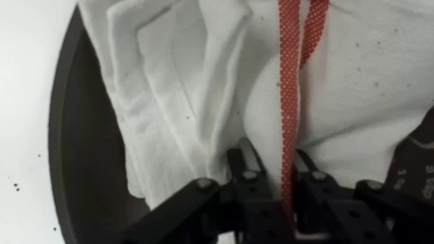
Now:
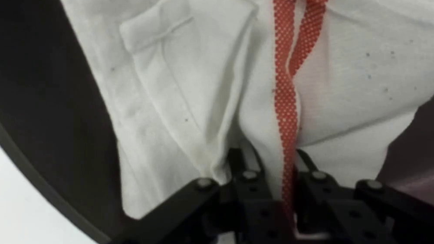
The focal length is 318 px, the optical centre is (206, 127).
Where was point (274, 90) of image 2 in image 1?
moved
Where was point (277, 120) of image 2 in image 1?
moved
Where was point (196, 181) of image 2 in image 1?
on the gripper
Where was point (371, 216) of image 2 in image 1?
on the gripper
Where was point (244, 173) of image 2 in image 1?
on the gripper
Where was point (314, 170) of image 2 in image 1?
on the gripper
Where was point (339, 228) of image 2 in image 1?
on the gripper
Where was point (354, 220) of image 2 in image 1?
on the gripper
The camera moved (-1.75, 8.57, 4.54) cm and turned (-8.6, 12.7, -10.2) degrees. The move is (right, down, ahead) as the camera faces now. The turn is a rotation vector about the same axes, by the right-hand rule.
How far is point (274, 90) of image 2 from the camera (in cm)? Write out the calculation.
Same point in image 1: it moved, so can't triangulate
Estimated depth ≈ 13.9 cm
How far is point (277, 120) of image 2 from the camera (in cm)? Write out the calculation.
Same point in image 1: it moved, so can't triangulate
Estimated depth ≈ 14.0 cm
